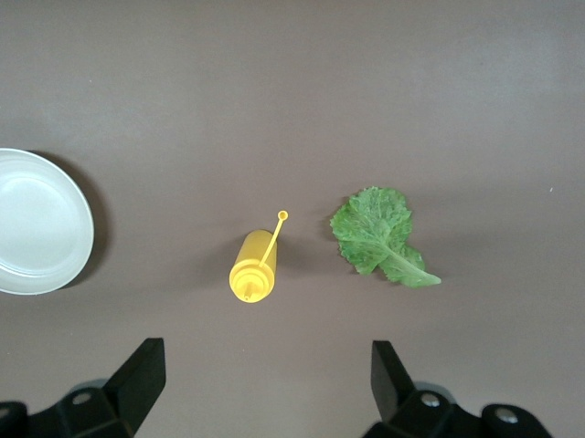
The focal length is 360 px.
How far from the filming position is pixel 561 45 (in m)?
0.47

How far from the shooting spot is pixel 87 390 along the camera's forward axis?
0.11 m

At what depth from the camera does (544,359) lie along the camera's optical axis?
0.56m

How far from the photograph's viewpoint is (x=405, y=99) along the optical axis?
473mm

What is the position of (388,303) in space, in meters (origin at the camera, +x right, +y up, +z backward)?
(0.141, -0.126, -0.535)

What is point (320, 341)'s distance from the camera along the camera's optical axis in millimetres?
544

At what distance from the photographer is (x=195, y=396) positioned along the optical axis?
0.56 m

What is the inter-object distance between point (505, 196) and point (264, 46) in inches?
15.59

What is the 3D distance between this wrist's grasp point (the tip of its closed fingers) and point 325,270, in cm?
36.2

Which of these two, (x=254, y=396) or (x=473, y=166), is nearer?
(x=473, y=166)

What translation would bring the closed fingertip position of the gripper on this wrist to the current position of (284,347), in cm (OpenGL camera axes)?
(-0.5, -13.6, -38.0)

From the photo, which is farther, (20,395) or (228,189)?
(20,395)

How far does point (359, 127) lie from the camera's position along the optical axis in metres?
0.48

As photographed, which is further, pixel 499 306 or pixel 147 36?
pixel 499 306

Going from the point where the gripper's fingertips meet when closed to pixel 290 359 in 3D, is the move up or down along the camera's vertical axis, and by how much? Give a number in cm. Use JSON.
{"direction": "down", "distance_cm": 15.8}

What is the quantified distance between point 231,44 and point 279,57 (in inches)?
2.47

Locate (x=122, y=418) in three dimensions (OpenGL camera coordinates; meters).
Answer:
(-0.056, -0.064, -0.114)

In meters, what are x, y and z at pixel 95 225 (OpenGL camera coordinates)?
(-0.280, -0.008, -0.493)

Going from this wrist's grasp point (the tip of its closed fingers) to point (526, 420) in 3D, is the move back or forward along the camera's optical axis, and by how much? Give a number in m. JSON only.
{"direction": "back", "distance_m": 0.070}

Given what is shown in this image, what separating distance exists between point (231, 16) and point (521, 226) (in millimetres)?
498

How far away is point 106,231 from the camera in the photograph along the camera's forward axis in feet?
1.63

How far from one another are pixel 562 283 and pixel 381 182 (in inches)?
12.94

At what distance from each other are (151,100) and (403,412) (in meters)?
0.47

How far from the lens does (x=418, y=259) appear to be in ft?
1.66

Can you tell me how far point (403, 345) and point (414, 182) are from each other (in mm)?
255
